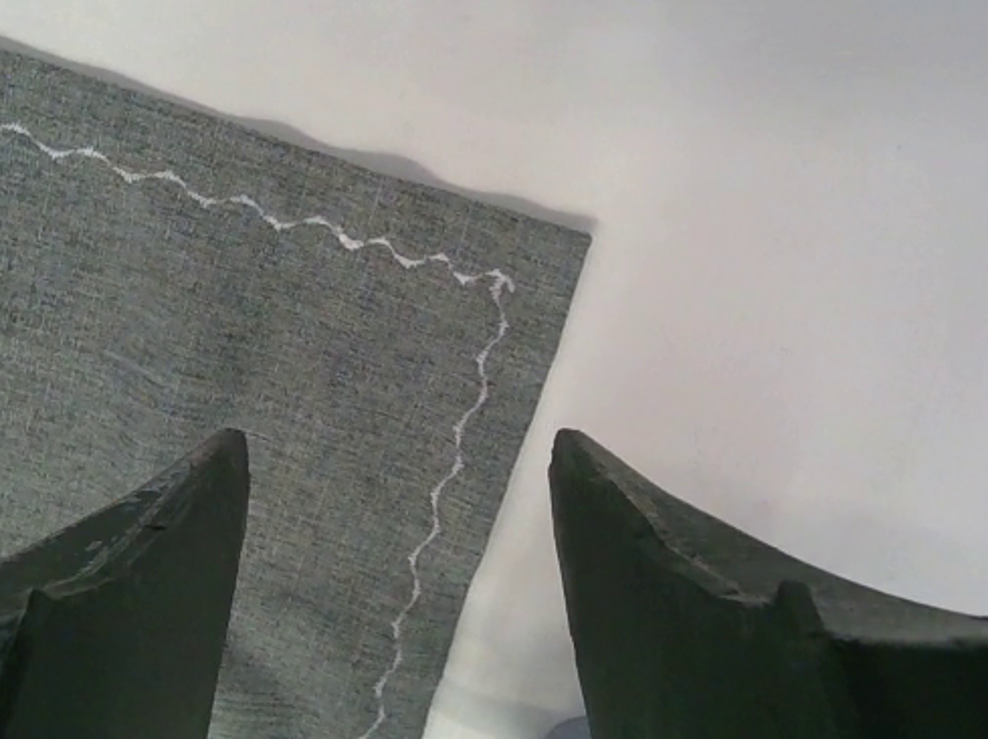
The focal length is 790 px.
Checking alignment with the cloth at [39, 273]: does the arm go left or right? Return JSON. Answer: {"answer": "left"}
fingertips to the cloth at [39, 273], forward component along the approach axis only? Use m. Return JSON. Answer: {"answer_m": 0.081}
